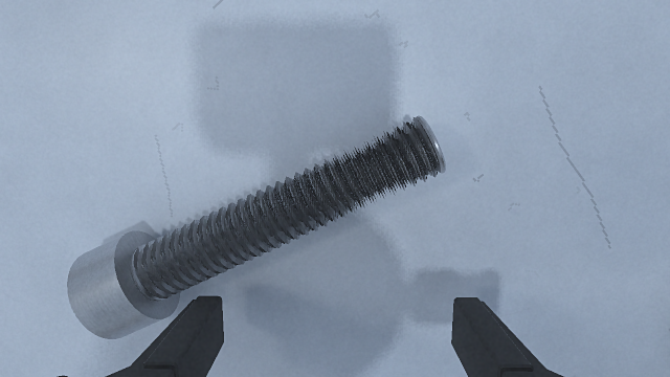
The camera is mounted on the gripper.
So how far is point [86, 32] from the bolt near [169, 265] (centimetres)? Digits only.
8.3

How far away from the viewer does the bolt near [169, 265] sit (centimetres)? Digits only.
11.8

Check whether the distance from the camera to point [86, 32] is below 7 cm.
no

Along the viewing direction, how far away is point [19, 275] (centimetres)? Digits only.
14.7

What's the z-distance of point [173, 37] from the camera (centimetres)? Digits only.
12.9

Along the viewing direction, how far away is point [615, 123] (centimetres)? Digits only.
13.1

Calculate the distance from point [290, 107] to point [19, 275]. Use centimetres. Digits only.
12.2

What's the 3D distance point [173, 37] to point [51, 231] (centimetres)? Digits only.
8.5

